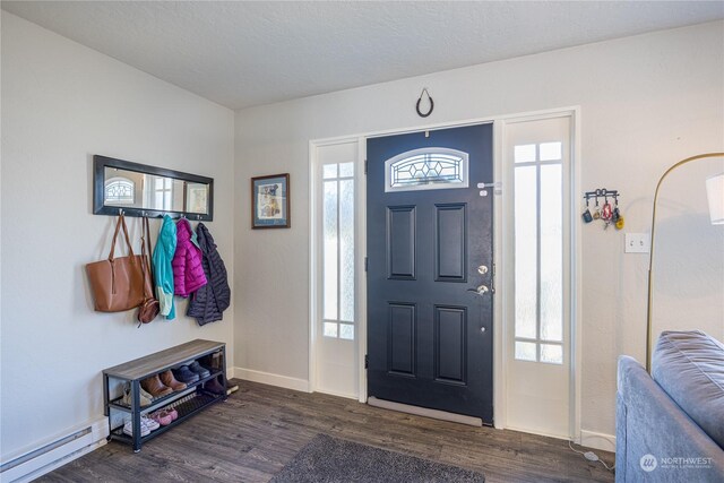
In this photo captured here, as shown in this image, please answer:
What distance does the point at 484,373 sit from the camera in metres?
2.42

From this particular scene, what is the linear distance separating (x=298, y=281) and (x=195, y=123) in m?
1.64

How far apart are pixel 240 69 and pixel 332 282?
1.81 metres

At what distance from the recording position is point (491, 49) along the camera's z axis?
7.38 feet

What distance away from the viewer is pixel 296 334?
3035 millimetres

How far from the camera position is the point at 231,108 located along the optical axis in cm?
328

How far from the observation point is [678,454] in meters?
0.98

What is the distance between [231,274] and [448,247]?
2094mm

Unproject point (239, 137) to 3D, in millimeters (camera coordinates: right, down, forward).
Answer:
(-1200, -1017, 3326)

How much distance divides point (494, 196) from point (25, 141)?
9.53ft

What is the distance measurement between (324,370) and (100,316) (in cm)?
171

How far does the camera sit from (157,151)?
8.71 feet

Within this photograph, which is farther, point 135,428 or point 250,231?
point 250,231

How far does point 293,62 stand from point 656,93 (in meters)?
2.33

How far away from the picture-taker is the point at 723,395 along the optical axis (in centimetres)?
100

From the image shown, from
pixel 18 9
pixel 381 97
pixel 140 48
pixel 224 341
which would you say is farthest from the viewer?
pixel 224 341

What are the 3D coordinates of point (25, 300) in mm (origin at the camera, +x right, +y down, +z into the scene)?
(-1903, 333, 1924)

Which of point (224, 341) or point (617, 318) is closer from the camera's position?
point (617, 318)

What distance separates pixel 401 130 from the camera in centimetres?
268

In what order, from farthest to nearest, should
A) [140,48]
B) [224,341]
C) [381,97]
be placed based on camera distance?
[224,341] > [381,97] > [140,48]

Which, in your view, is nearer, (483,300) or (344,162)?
(483,300)

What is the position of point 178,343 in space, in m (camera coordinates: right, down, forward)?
(-1.51, 0.84, 2.79)

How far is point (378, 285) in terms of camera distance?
275 cm
